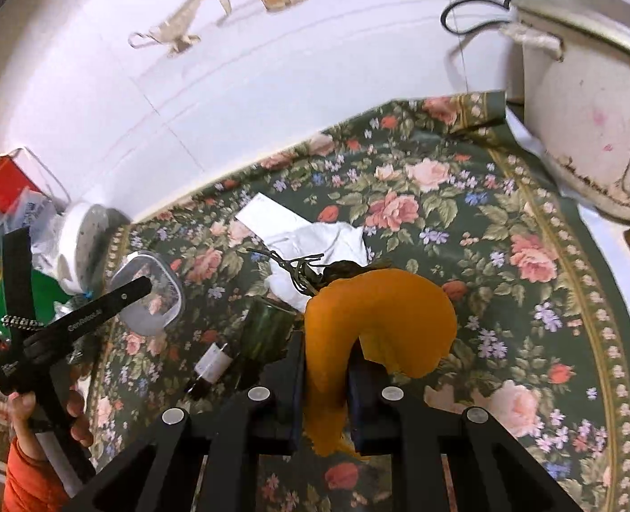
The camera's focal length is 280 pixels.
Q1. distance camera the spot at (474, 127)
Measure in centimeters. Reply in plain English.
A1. The spot at (474, 127) appears at a camera distance of 26.5 centimeters.

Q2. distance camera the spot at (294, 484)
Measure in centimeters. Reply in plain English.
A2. The spot at (294, 484) appears at a camera distance of 16.4 centimeters.

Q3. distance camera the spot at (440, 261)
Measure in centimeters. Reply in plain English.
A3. The spot at (440, 261) appears at a camera distance of 23.3 centimeters.

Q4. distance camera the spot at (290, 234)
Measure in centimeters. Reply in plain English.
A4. The spot at (290, 234) appears at a camera distance of 27.7 centimeters.

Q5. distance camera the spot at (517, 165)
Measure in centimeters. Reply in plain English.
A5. The spot at (517, 165) appears at a camera distance of 25.1 centimeters.

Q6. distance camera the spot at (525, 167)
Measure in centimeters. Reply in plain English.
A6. The spot at (525, 167) appears at a camera distance of 24.3 centimeters.

